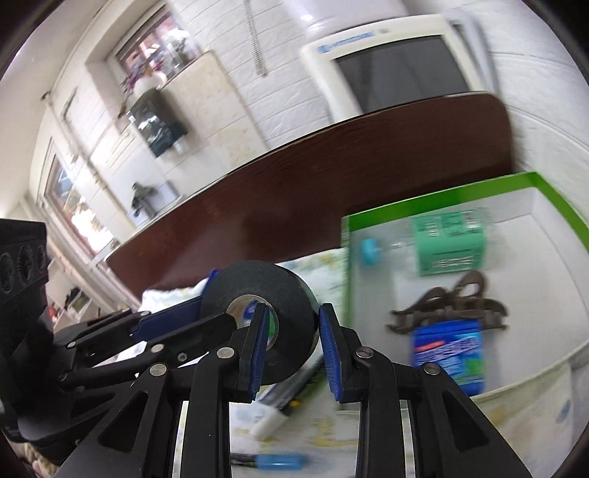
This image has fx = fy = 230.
1. Which object lies further away from the lens, the point at [286, 93] or the point at [196, 304]?
The farther one is the point at [286, 93].
2. Does the gap between the lens and the point at [140, 304] exceed 800 mm? (Y/N)
N
3. Tell me how far into the scene the point at [345, 60] sits, measured from the camera.
Maybe 187 mm.
4. Find the depth of the point at [134, 102].
It's 619 mm away.
5. how far away is the point at [296, 250] from the camera in this shot
I'd estimate 310 mm.
6. If I'm looking through this camera, how far away is the point at [302, 254]?
Around 314 mm.
